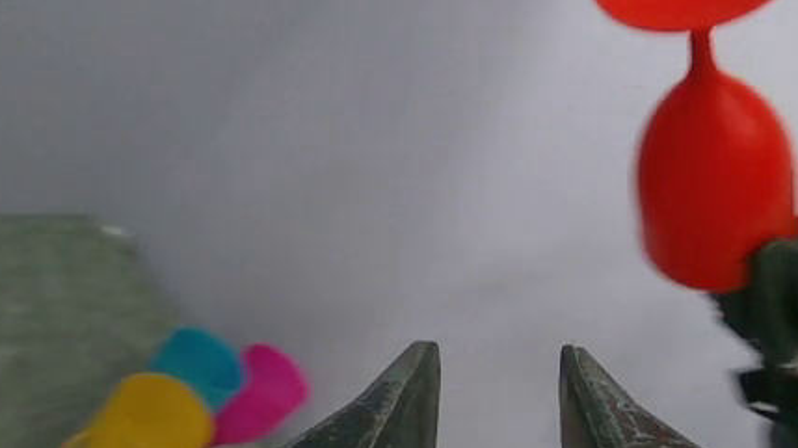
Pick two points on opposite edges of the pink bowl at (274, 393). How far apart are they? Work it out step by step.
Real size ≈ 9.7 cm
Opposite edges: (247, 441), (284, 355)
Size in the image = √((284 − 247)² + (441 − 355)²) = 94 px
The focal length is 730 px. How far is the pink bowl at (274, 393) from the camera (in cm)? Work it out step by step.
Depth = focal length × real size / size in the image = 730 × 9.7 / 94 = 75.3 cm
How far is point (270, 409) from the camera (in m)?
0.72
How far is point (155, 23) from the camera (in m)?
0.78
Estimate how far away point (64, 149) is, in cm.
84.9
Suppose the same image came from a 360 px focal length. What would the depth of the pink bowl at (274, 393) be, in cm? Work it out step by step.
Depth = focal length × real size / size in the image = 360 × 9.7 / 94 = 37.1 cm
